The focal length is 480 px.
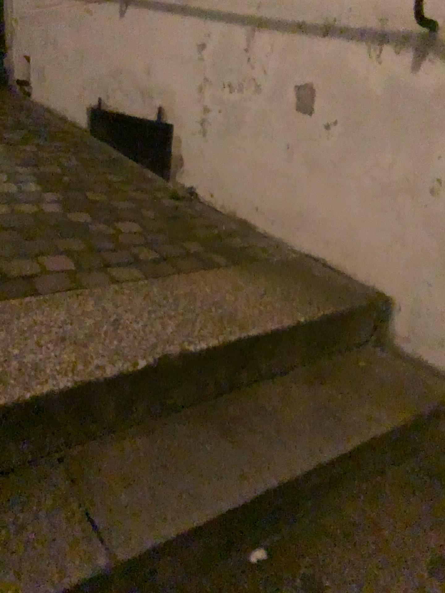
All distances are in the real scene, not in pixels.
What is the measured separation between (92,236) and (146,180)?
2.41ft

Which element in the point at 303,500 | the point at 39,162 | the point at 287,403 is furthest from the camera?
the point at 39,162

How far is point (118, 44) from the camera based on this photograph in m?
2.43

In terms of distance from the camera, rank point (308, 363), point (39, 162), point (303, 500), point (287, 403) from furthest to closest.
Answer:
1. point (39, 162)
2. point (308, 363)
3. point (287, 403)
4. point (303, 500)

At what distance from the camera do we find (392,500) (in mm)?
1190

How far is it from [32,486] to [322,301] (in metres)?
0.90

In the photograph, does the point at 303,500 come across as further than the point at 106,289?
No

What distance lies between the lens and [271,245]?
1772 mm

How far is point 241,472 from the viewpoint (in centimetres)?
100

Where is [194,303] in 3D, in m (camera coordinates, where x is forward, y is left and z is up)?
(1.30, 0.07, -0.04)

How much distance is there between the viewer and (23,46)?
3.31 meters

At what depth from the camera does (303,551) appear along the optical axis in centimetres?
104

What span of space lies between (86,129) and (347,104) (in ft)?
6.04

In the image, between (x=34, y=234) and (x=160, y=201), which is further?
(x=160, y=201)

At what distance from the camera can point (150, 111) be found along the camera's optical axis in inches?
91.4

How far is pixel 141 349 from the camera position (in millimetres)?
1064

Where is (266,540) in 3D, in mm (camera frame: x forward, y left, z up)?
(1038, -96, -536)

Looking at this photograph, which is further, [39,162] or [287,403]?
[39,162]

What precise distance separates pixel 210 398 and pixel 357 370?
19.3 inches

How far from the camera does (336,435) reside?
45.2 inches

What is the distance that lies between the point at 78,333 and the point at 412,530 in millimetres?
891

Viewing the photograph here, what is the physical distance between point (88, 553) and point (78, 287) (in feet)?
2.20

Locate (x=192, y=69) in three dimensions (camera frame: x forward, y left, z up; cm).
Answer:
(204, 12, 93)
